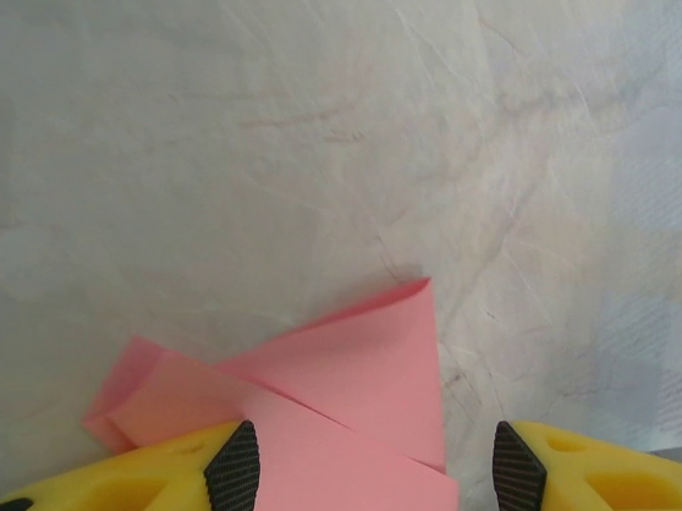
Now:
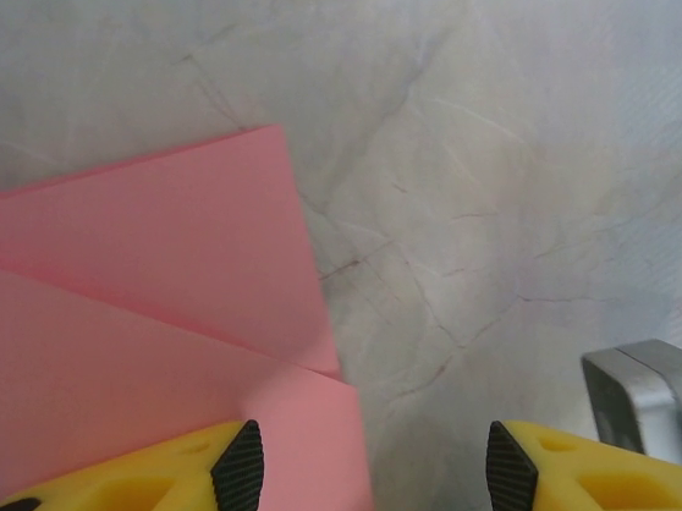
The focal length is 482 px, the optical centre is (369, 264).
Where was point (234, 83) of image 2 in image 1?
[400, 252]
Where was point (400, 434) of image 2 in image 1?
out of view
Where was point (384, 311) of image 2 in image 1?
[471, 414]
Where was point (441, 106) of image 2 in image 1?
[523, 247]
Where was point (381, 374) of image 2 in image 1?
[465, 467]
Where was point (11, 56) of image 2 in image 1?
[284, 255]
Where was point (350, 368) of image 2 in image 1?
[447, 463]
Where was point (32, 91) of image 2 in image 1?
[291, 276]
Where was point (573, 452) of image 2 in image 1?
on the gripper
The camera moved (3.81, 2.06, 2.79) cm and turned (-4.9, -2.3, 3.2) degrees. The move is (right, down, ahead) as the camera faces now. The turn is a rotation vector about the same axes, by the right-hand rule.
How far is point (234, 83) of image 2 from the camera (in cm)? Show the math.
Same point in image 1: (400, 252)
Lens distortion: small
Without the rotation = (400, 252) rotated by (4.9, 2.3, -3.2) degrees = (418, 208)
Disparity in x = 418 − 234 = 184 px
Pixels from centre = 418 − 369 = 49 px
Depth = (focal length × move right − pixels from centre × move ahead) / disparity = (482 × 3.81 − 49 × 2.79) / 184 = (1836.42 − 136.71) / 184 = 1699.71 / 184 = 9.2 cm
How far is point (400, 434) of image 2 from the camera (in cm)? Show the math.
Same point in image 1: out of view, so can't triangulate
Depth ≈ 14.5 cm
